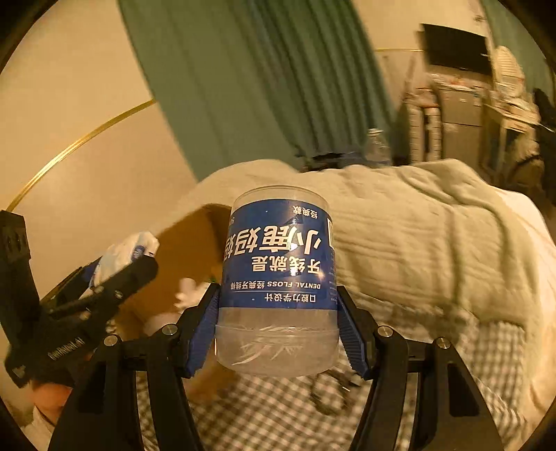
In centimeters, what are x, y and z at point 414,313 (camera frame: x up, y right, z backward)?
(-14.4, 23.9, -29.9)

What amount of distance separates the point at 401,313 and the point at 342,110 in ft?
7.261

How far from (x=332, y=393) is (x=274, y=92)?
6.655 ft

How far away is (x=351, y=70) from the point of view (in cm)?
155.9

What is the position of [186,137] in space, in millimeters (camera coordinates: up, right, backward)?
(490, -475, -961)

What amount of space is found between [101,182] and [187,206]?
37.2 cm

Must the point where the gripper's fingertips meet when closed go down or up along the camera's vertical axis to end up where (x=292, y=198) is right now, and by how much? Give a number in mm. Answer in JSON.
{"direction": "up", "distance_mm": 53}

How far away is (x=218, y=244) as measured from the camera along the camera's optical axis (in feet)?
1.499

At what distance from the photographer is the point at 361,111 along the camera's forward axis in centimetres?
182.3

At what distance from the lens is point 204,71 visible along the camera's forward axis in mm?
978

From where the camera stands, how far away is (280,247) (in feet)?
0.293

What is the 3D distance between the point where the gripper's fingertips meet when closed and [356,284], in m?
0.271

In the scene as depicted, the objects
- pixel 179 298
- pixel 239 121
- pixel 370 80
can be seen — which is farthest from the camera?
pixel 370 80

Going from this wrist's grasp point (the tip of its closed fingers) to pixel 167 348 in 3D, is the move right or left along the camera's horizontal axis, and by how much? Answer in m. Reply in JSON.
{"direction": "left", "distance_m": 0.040}

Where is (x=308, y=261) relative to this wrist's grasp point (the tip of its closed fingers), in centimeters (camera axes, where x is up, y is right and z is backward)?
(2.4, 1.2, 3.9)

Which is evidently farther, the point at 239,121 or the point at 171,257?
the point at 239,121

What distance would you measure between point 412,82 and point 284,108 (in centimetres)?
131.8

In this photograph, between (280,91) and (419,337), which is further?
(280,91)

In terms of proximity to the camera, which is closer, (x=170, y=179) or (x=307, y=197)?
(x=307, y=197)

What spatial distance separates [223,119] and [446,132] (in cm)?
176.4

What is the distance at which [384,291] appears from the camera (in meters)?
0.326

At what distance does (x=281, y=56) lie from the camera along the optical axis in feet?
5.467

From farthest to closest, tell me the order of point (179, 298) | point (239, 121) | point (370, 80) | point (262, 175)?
1. point (370, 80)
2. point (239, 121)
3. point (262, 175)
4. point (179, 298)

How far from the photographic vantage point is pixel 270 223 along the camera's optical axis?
9.5cm

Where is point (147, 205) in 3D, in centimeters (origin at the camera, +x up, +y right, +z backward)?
(11.0, -54.8, -76.9)

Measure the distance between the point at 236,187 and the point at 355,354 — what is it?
777 mm

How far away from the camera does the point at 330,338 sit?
0.277 ft
